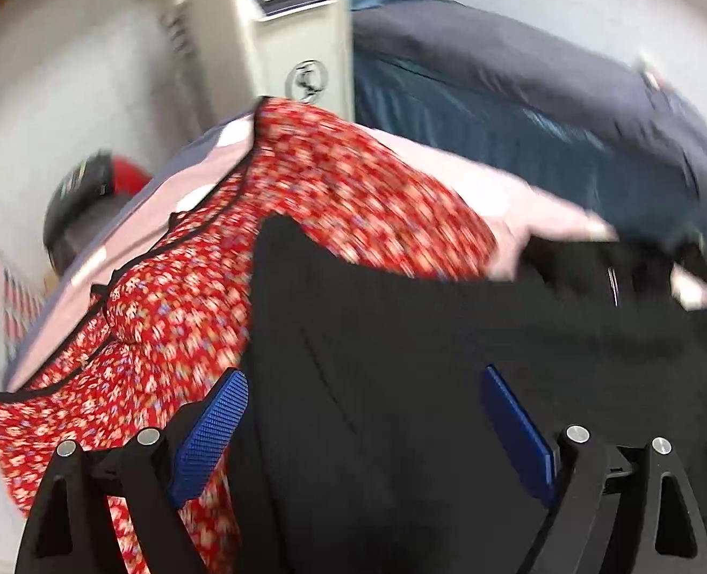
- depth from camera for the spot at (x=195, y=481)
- Around 7.1 cm
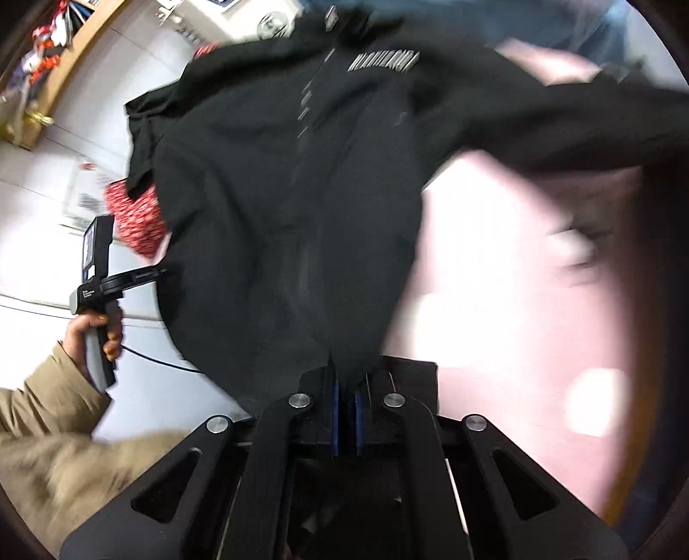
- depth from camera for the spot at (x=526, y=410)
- Around 22.0 cm
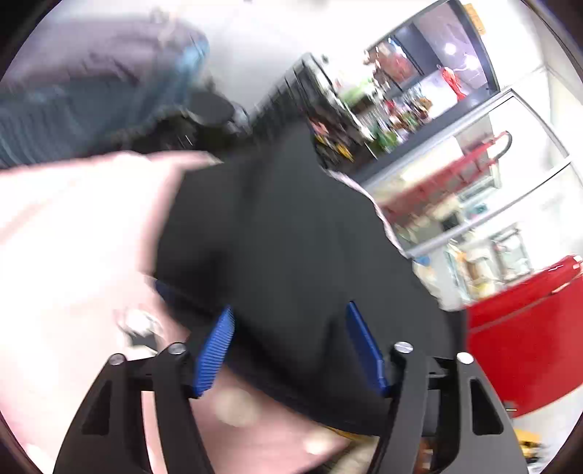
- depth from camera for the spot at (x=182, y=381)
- Around 6.0 cm
